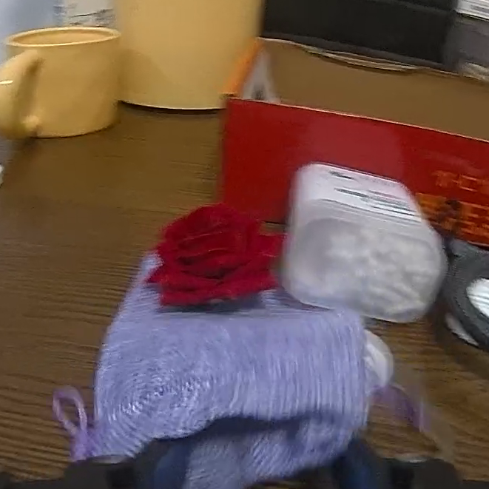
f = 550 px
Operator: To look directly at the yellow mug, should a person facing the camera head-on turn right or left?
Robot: Right
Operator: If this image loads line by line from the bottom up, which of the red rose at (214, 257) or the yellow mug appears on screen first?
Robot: The red rose
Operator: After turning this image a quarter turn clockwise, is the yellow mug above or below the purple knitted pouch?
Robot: Above
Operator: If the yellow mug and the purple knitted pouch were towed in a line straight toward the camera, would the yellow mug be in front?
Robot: No
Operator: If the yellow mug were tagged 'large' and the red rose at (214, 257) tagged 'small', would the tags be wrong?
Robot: No
